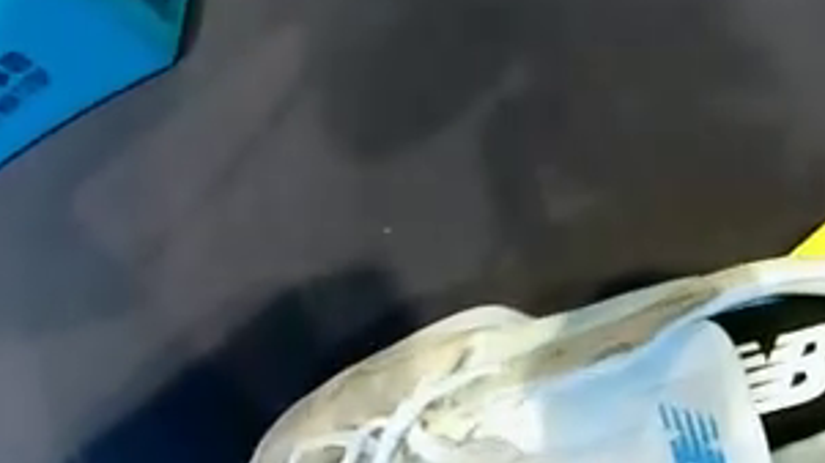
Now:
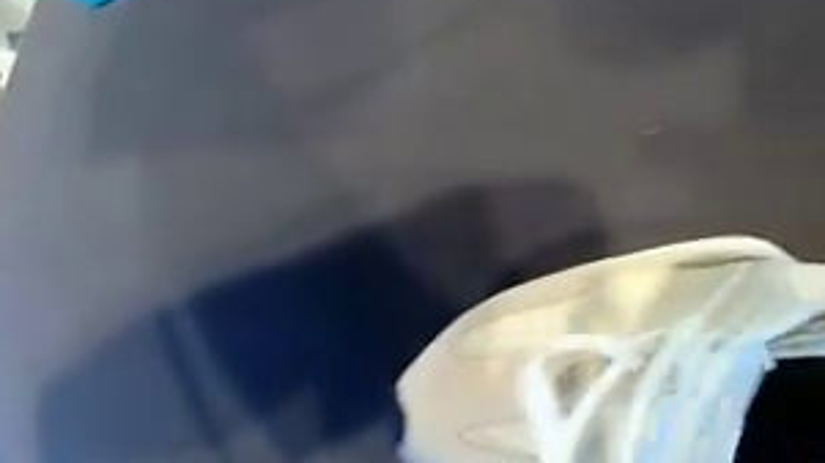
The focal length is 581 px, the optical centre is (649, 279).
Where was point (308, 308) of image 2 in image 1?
[173, 440]
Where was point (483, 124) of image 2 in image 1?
[262, 249]
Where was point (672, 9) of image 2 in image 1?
[393, 101]
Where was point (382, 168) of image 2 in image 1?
[196, 307]
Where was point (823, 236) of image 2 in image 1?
[559, 275]
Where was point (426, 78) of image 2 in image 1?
[212, 218]
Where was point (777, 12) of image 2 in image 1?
[484, 76]
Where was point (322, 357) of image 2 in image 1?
out of view
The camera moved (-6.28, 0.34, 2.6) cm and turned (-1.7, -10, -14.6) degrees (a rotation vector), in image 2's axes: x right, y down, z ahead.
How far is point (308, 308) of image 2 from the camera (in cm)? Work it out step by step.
In image 1: (173, 440)
Lens distortion: too large to triangulate
Depth ≈ 24.0 cm
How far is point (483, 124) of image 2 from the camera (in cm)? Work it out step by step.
In image 1: (262, 249)
Lens distortion: too large to triangulate
Depth ≈ 24.0 cm
